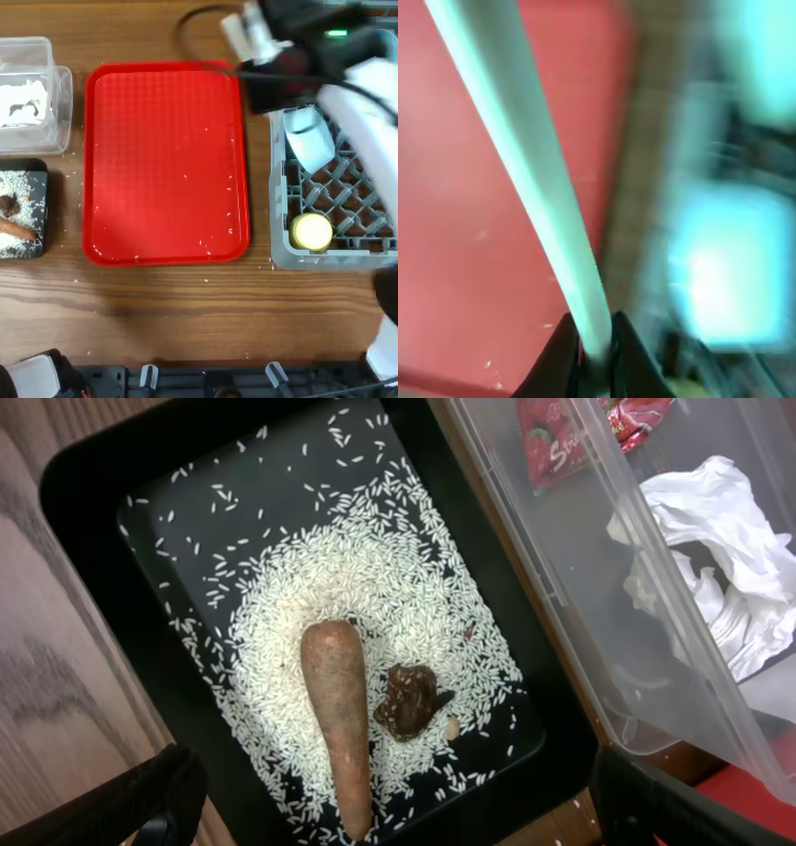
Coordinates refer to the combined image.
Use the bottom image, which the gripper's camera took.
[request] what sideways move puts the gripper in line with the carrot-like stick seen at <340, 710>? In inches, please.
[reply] Roughly 1.2 in left for the carrot-like stick seen at <340, 710>.
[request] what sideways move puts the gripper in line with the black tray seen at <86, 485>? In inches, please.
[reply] Roughly 6.1 in left for the black tray seen at <86, 485>.
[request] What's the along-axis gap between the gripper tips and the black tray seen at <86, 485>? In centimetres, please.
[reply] I'd say 13.8 cm.
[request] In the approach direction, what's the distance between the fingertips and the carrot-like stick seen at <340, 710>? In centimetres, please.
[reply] 9.8 cm from the fingertips.
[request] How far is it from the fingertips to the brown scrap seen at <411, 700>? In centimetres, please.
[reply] That's about 13.0 cm.
